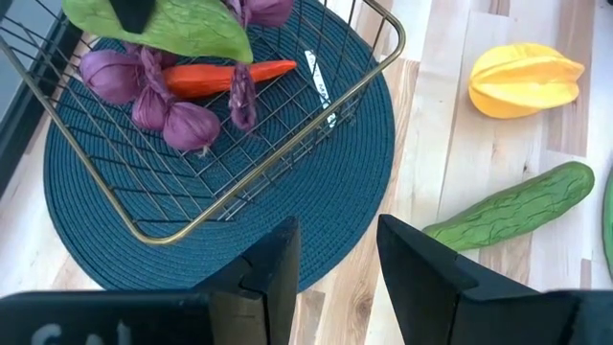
Operator: Which way should the end effector shift to line up with the green cucumber at pixel (527, 205), left or right?
Robot: right
Operator: Before grasping the carrot at pixel (194, 80), what lateral and vertical alignment move is needed? A rough figure will do.
Robot: 13 cm to the left, 4 cm up
Operator: How far away is the basket at pixel (190, 206) from the hand's fingertips? A rough figure will do.
Robot: 24 cm
Operator: remaining fingertip advance to the carrot at pixel (194, 80)? A rough figure will do.
Robot: 23 cm
Operator: Teleop check — nudging the hand 30 cm forward, would it still be short of the green cucumber at pixel (527, 205)? (Y/N)
Robot: N
